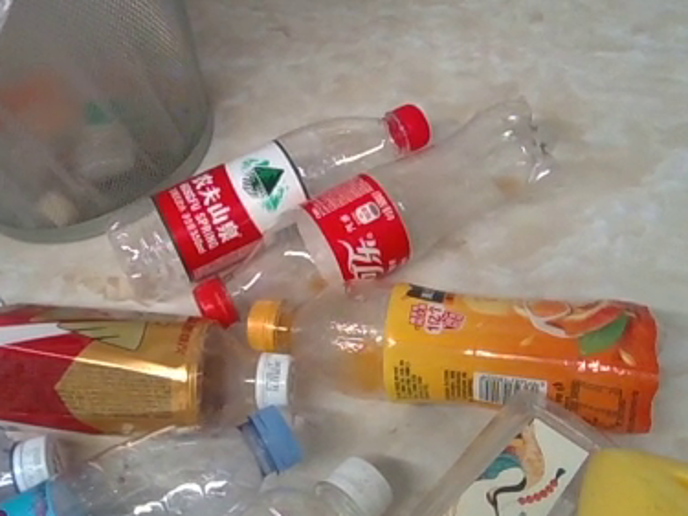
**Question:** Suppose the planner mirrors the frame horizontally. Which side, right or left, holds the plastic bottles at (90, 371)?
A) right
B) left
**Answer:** A

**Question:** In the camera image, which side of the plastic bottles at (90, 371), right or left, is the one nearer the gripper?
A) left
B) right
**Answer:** B

